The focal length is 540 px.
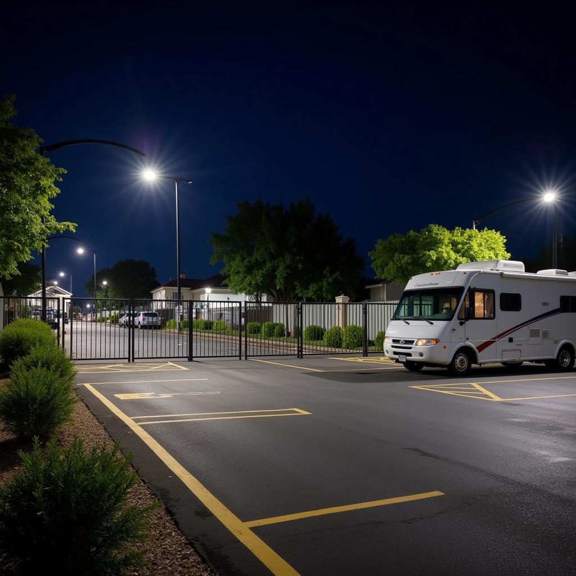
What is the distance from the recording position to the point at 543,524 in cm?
444

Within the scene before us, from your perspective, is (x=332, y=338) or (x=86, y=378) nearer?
(x=86, y=378)

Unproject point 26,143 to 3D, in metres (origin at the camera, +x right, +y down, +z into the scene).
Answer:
(-6.35, -3.51, 13.22)

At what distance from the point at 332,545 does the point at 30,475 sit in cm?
217

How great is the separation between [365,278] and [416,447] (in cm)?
6168

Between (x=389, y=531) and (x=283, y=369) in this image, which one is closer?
(x=389, y=531)

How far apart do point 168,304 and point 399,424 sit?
4790 cm

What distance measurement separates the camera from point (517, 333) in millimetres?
16812

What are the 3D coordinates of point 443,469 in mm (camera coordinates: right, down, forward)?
(1714, 2006, 5996)

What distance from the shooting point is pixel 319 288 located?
39.8 metres

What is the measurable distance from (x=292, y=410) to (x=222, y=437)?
2506mm

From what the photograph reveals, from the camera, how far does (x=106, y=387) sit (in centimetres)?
1295

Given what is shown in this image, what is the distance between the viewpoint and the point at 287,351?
81.8ft

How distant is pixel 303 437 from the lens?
7566 mm

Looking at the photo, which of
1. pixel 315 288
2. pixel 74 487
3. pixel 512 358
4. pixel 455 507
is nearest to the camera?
pixel 74 487

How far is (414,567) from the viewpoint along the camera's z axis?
367 cm

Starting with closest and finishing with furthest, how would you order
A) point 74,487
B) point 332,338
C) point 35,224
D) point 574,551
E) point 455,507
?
point 74,487
point 574,551
point 455,507
point 35,224
point 332,338

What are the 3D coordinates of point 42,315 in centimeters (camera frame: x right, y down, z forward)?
(-822, 93, 1822)

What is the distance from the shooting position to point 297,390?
41.0 feet

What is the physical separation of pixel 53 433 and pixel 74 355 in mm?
14692

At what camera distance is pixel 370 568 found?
3660 millimetres

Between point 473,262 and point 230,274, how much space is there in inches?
1010

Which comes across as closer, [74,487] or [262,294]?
[74,487]
